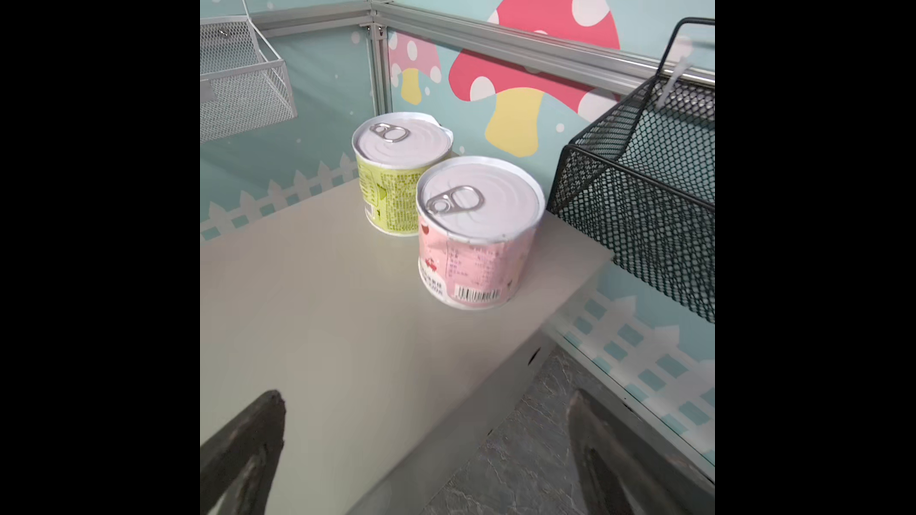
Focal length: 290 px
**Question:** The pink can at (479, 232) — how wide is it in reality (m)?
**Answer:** Approximately 0.065 metres.

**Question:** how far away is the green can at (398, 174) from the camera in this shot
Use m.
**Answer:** Approximately 0.194 metres.

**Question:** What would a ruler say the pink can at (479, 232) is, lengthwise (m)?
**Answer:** Approximately 0.095 metres.

